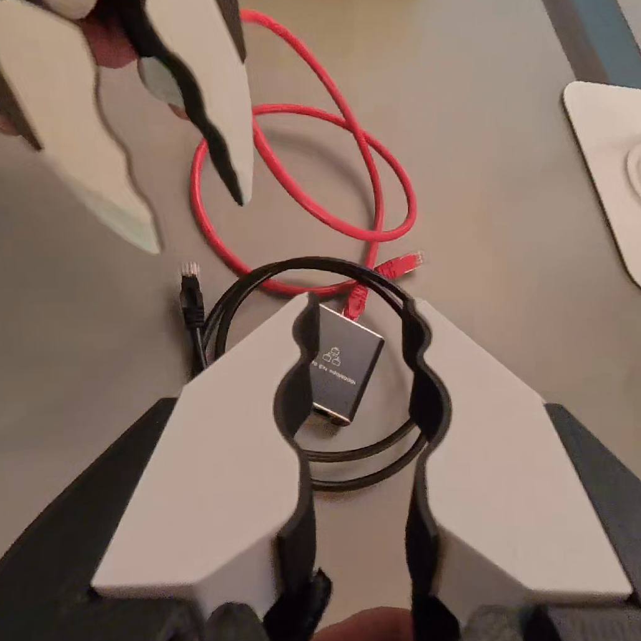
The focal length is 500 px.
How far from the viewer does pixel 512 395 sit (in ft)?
0.30

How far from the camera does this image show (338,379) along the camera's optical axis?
28.9cm

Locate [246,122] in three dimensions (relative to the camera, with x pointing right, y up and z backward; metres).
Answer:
(-0.028, 0.081, -0.217)

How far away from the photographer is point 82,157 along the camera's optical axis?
0.19 m

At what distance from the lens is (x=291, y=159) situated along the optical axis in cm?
36.4

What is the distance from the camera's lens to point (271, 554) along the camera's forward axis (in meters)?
0.07

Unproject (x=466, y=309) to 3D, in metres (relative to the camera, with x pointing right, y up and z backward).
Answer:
(0.109, 0.006, -0.358)

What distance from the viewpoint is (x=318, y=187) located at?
0.36m

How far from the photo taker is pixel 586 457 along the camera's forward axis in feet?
0.25

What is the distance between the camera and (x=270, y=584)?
0.227ft

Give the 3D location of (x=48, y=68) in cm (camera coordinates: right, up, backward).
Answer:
(-8.5, 7.9, -17.5)

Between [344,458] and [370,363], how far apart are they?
58mm

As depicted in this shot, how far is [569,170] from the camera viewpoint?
0.44 meters
